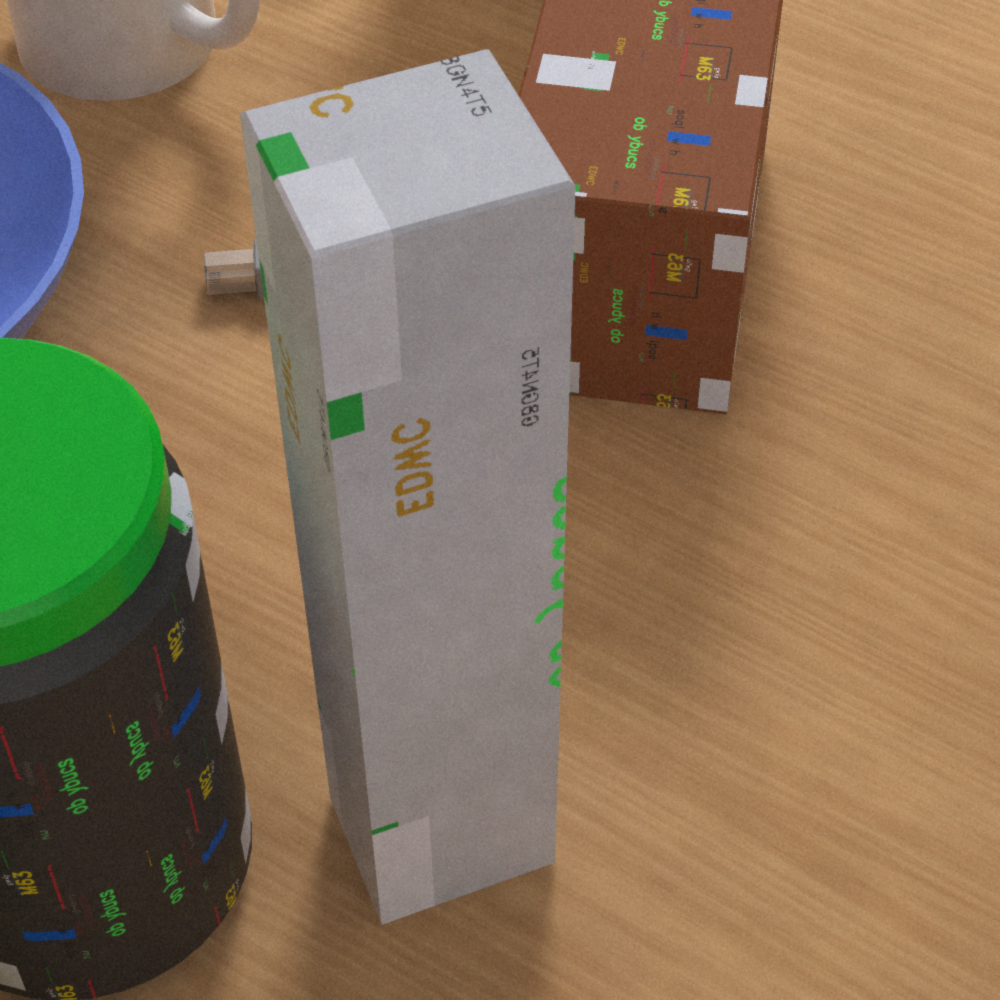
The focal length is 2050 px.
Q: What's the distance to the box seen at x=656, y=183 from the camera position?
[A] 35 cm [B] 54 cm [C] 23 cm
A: [B] 54 cm
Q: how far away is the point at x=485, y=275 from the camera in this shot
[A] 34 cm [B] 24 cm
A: [A] 34 cm
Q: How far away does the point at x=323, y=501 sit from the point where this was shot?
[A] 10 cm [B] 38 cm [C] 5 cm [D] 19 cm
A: [B] 38 cm
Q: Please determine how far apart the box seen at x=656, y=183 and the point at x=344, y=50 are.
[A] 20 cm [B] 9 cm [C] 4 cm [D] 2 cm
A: [A] 20 cm
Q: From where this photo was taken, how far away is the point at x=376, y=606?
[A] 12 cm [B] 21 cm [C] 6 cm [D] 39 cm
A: [D] 39 cm
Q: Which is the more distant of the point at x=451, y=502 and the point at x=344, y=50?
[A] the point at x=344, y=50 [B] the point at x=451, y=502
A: [A] the point at x=344, y=50
